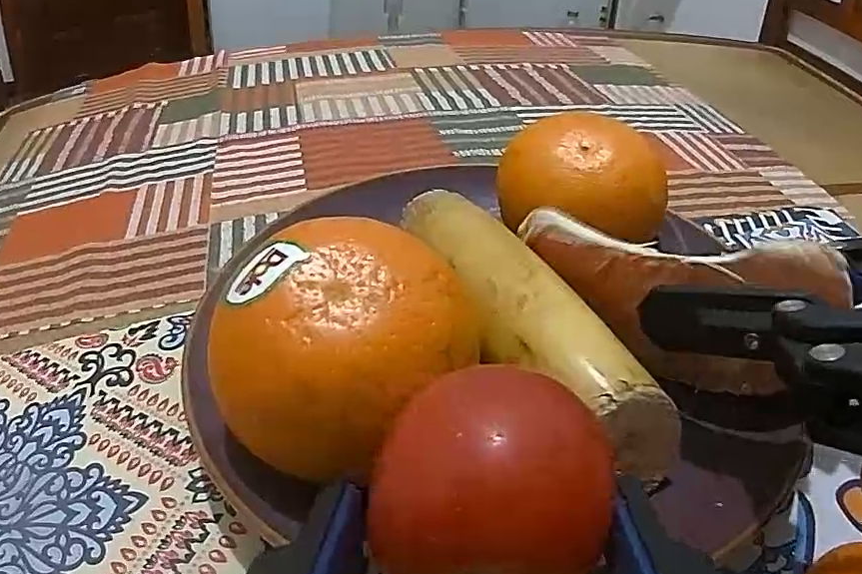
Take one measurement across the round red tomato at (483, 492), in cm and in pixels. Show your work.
Physical size ≈ 4.4 cm
Edges: (368, 487), (614, 498)
Apparent size = √((614 - 368)² + (498 - 487)²) = 246 px
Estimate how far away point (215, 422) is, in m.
0.15
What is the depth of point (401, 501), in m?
0.10
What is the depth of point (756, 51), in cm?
137.1
